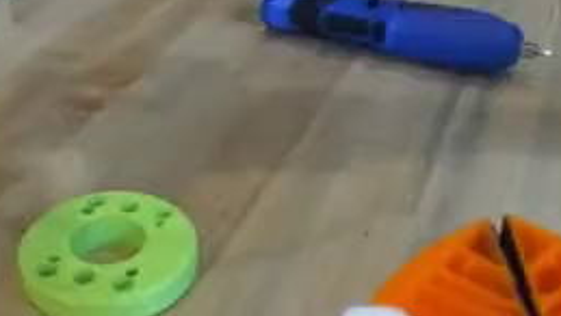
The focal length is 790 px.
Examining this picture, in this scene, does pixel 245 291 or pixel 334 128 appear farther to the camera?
pixel 334 128

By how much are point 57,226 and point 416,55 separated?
0.314 m

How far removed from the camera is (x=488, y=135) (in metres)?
0.536

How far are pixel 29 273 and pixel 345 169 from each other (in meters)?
0.204

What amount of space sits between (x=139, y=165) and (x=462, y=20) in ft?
0.868

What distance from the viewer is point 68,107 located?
0.546m

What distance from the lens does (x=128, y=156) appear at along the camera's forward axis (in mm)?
499

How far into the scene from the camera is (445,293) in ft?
0.470

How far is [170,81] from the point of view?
58.3 cm

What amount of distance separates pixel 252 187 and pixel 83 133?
124mm

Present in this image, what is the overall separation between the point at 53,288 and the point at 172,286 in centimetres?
5.5

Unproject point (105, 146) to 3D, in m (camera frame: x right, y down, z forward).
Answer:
(-0.112, -0.007, 0.509)

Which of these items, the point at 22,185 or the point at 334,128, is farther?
the point at 334,128

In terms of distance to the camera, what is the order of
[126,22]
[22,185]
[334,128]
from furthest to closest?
[126,22], [334,128], [22,185]

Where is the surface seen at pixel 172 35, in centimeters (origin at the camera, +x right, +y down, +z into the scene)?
(-8.6, -9.7, 64.4)

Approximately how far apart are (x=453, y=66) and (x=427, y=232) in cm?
19.7

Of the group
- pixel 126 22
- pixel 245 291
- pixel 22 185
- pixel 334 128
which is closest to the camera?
pixel 245 291

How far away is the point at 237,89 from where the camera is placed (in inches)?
22.60

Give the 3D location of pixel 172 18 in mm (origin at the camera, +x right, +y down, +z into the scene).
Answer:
(-90, -116, 671)

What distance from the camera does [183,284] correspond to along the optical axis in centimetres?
39.5

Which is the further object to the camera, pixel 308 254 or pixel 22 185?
pixel 22 185

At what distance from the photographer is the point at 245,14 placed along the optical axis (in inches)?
26.97

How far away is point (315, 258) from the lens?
0.425 meters
